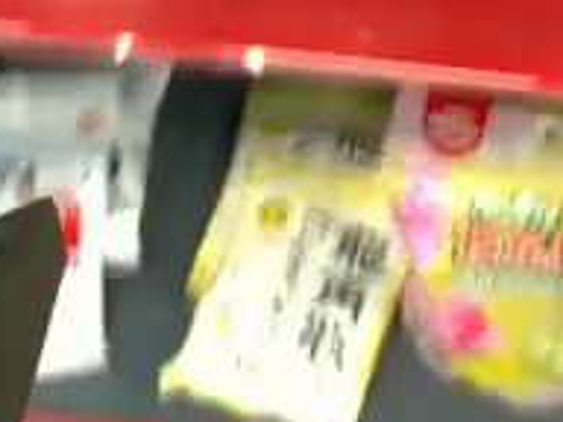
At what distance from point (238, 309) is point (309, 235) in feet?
0.237

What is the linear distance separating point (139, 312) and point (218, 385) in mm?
90

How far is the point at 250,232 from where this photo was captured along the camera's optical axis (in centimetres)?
67.7

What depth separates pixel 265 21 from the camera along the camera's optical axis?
266 mm

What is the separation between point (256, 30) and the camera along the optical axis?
268 mm

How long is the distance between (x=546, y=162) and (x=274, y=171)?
250 mm

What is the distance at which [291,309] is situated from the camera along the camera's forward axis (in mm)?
650

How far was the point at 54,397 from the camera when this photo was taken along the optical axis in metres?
0.652

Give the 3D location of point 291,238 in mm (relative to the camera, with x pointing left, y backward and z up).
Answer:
(-9, -673, -20)

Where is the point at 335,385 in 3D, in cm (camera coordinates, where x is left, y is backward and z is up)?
(-3.7, -62.6, -11.6)

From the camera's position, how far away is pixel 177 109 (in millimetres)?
785

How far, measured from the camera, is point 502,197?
1.687ft

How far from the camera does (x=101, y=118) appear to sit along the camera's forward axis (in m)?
0.732

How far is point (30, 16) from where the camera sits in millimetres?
280

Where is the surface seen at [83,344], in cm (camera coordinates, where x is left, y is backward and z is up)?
(13.3, -66.1, -9.2)
